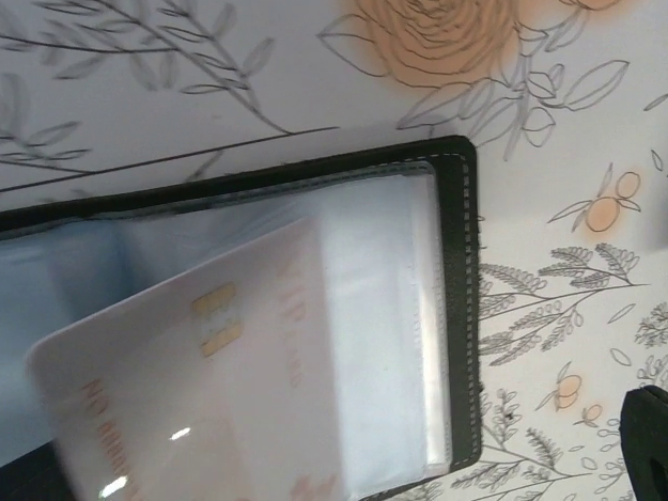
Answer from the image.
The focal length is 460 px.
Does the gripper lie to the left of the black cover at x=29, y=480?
Nope
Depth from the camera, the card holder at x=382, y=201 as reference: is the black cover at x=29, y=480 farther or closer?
Closer
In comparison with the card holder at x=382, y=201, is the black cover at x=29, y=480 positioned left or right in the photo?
Left
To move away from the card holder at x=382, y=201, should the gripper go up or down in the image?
Down
